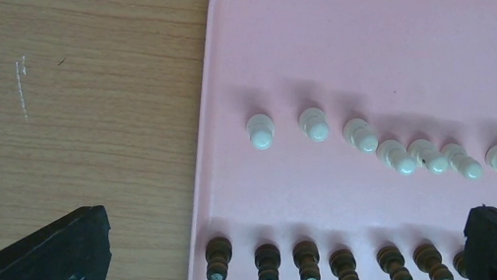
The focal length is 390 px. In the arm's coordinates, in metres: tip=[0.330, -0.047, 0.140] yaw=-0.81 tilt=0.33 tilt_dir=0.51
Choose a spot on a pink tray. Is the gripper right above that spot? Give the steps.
Pink tray: pixel (472, 60)
Spot straight below the gripper: (270, 136)
Offset right in the picture ~ 0.119 m
Offset up in the picture ~ 0.037 m
Picture right, in the arm's axes = (cos(yaw), sin(yaw)) = (cos(-0.81), sin(-0.81)) = (0.689, -0.724)
Picture up, in the arm's axes = (-sin(yaw), cos(yaw)) = (0.724, 0.689)
Move = offset right * picture right + offset up * picture up = 0.119 * (0.689, -0.724) + 0.037 * (0.724, 0.689) = (0.109, -0.061) m
Goal = tip + move = (0.330, -0.047) + (0.109, -0.061) = (0.439, -0.108) m
Length of the move = sqrt(0.109**2 + (-0.061)**2) = 0.125 m
Lined up (within 0.02 m)? 0.125 >= 0.02, so no
